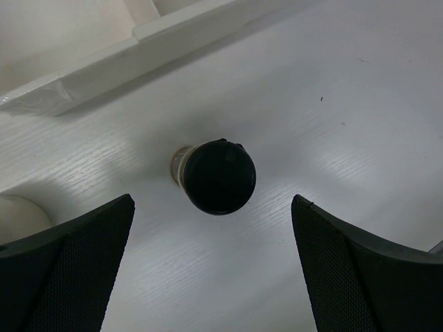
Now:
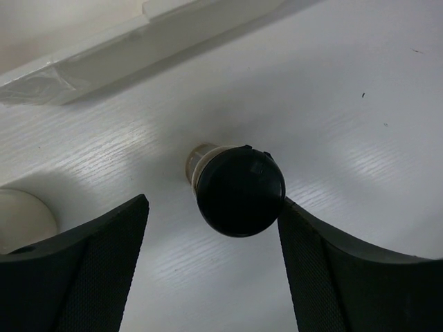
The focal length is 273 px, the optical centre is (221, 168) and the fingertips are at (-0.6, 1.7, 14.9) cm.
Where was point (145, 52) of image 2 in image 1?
[131, 67]
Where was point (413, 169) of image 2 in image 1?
[369, 161]
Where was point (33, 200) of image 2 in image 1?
[30, 205]
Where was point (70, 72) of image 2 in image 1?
[70, 85]
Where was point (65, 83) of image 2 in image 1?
[65, 95]
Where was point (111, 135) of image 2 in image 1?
[101, 142]
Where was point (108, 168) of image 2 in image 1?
[99, 172]
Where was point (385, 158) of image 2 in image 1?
[344, 153]
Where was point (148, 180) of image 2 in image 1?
[136, 181]
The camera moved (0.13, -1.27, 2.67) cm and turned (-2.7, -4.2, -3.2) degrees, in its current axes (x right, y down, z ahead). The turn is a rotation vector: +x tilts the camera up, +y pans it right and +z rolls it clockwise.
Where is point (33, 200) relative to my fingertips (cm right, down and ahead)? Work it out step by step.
Same point in image 1: (30, 205)
Lens distortion: small
Corrected for the turn = (30, 205) rotated by (2.7, 4.2, 3.2) degrees = (58, 181)
Disparity in x = 58 - 33 = 25 px
Pixels from centre = 58 - 221 = -163 px
Depth = (focal length * move right - pixels from centre * move ahead) / disparity = (273 * 0.13 - (-163) * 2.67) / 25 = (35.49 - (-435.21)) / 25 = 470.7 / 25 = 18.8 cm
Right of the camera ~ -13.1 cm
Down from the camera ~ 2.2 cm
From the fingertips = (right, down, depth) - fingertips = (-13.1, 2.2, 18.8) - (-0.6, 1.7, 14.9) = (-12.5, 0.5, 3.9) cm
Is that point where the fingertips would close? no
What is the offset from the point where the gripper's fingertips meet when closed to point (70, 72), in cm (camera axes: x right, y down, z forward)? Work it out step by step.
Same point in image 1: (70, 85)
Lens distortion: small
Corrected for the turn = (70, 85) rotated by (2.7, 4.2, 3.2) degrees = (98, 66)
Disparity in x = 98 - 70 = 28 px
Pixels from centre = 98 - 221 = -123 px
Depth = (focal length * move right - pixels from centre * move ahead) / disparity = (273 * 0.13 - (-123) * 2.67) / 28 = (35.49 - (-328.41)) / 28 = 363.9 / 28 = 13.0 cm
Right of the camera ~ -7.3 cm
Down from the camera ~ -4.7 cm
From the fingertips = (right, down, depth) - fingertips = (-7.3, -4.7, 13.0) - (-0.6, 1.7, 14.9) = (-6.7, -6.4, -1.9) cm
Is that point where the fingertips would close? no
